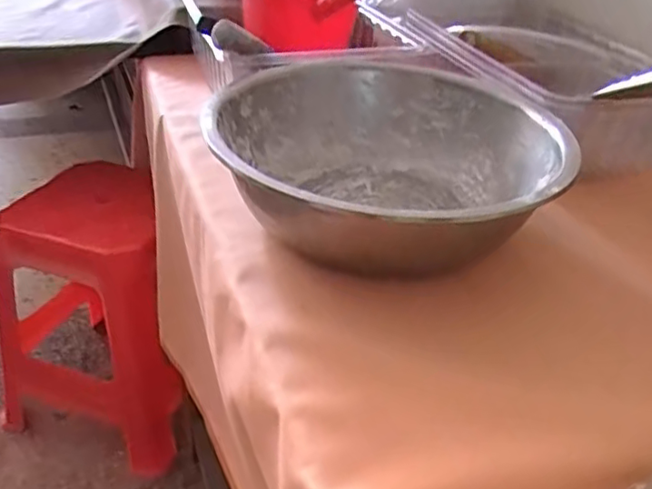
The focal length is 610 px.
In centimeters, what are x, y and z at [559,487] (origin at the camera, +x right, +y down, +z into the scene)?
(14.1, 14.7, 36.6)

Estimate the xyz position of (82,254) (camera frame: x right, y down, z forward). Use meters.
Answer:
(-0.391, 0.017, 0.971)

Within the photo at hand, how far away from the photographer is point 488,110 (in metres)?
0.670

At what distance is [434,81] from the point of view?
2.311 ft

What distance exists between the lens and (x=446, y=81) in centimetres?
69.5

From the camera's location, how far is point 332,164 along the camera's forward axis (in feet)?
2.382

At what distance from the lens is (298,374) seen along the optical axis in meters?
0.437

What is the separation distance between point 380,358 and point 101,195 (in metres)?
0.745

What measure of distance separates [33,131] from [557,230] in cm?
229.8

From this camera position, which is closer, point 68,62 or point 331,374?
point 331,374

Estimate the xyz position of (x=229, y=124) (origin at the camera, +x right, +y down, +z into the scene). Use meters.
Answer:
(-0.098, -0.121, 0.614)

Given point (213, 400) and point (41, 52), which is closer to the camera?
point (213, 400)

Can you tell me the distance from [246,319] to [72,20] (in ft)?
3.136

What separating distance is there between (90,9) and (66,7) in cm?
4.5

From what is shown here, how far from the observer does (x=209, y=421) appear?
0.774 meters

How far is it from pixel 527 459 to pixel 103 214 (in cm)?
84.1

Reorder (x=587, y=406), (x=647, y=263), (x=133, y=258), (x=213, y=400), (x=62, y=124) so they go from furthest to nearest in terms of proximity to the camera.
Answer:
(x=62, y=124) > (x=133, y=258) > (x=213, y=400) > (x=647, y=263) > (x=587, y=406)

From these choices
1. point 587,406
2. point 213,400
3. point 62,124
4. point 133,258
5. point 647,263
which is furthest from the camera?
point 62,124

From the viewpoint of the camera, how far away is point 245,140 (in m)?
0.640

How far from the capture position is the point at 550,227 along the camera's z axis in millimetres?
563

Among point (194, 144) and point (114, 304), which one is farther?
point (114, 304)

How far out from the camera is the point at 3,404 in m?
1.239

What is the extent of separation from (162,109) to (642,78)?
588mm
